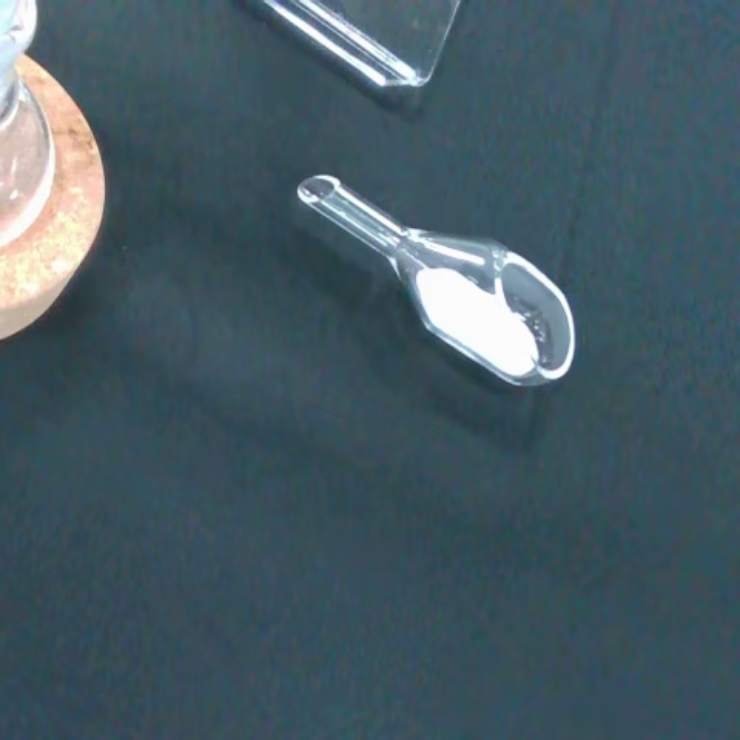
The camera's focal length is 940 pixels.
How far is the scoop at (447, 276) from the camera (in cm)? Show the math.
True span ≈ 10.7 cm
Edges: (300, 183), (572, 356)
Apparent span = √((572 - 300)² + (356 - 183)²) = 322 px
Depth = focal length · true span / apparent span = 940 · 10.7 / 322 = 31.2 cm
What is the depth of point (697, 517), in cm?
34.0
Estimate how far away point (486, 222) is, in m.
0.34
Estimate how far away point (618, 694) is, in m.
0.30
